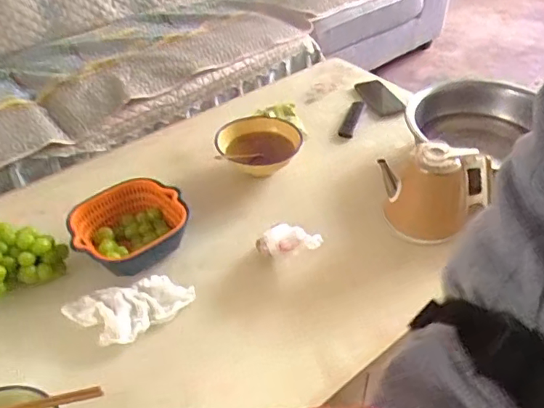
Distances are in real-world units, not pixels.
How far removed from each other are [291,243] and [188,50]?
103.4 cm

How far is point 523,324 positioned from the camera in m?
0.24

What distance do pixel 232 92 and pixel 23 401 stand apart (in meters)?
1.19

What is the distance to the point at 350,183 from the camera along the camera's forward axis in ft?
3.41

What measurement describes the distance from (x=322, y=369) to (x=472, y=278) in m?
0.53

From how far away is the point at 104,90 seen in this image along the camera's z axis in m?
1.48

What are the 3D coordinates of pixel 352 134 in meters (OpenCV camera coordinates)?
(0.181, -0.156, 1.123)

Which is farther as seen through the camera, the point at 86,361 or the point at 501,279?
the point at 86,361

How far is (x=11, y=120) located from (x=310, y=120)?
0.84 metres

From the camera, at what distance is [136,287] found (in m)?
0.83

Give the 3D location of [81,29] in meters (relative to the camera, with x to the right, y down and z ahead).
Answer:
(-0.705, -0.648, 1.890)

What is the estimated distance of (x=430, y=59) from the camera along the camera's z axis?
7.604ft

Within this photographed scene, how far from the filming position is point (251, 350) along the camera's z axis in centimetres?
76.4

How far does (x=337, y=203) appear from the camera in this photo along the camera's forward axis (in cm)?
103.7

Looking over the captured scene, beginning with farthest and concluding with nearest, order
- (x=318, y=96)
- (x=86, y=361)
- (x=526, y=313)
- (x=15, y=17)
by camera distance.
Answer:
1. (x=15, y=17)
2. (x=318, y=96)
3. (x=86, y=361)
4. (x=526, y=313)

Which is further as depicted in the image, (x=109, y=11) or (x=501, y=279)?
(x=109, y=11)

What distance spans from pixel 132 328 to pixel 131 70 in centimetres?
98.2

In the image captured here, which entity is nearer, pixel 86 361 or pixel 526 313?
pixel 526 313

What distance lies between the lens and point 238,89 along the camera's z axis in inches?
65.23

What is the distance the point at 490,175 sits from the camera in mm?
865

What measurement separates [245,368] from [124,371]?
18.0 cm

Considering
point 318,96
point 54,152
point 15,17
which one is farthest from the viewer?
point 15,17

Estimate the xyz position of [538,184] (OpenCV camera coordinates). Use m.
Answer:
(0.136, -0.010, 0.251)
